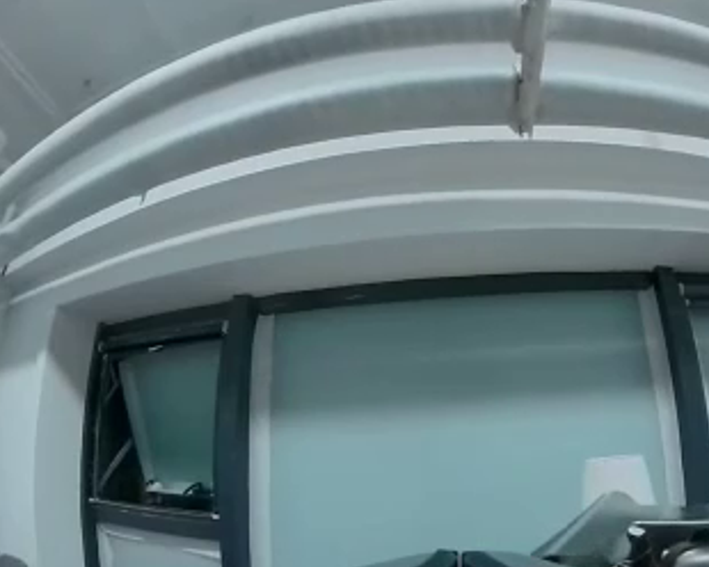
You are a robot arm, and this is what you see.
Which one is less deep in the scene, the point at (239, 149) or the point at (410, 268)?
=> The point at (239, 149), by the look of it.
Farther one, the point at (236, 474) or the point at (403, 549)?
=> I'd go with the point at (236, 474).
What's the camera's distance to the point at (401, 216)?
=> Close to 1.115 metres.
